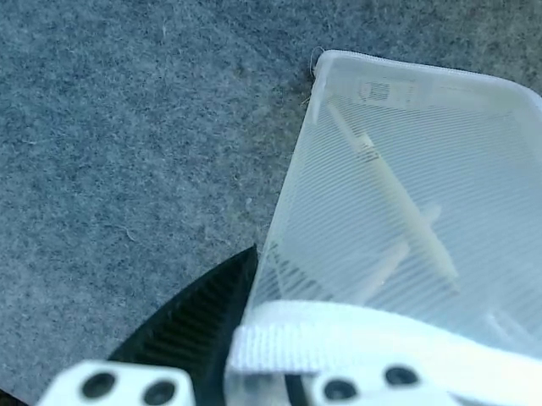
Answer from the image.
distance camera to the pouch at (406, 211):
252 mm
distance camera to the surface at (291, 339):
92 mm
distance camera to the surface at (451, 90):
250 mm
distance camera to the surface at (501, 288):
235 mm
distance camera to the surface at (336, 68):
242 mm
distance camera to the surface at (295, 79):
240 mm
